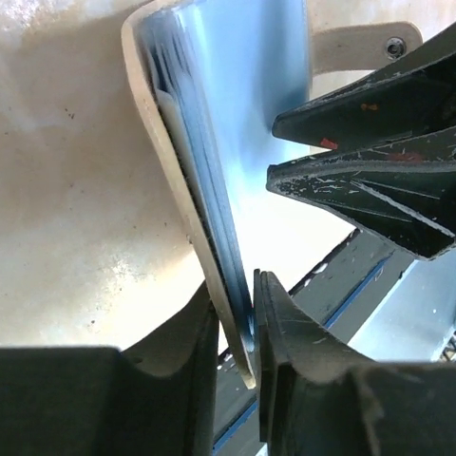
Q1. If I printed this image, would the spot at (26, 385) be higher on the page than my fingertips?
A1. No.

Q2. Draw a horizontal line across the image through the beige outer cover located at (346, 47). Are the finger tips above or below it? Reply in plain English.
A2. The finger tips appear below the beige outer cover located at (346, 47) in the image.

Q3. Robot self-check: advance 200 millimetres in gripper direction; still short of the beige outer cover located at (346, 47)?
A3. no

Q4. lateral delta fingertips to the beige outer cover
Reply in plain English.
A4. Laterally, the beige outer cover lies away from the gripper tips by 51 millimetres right.

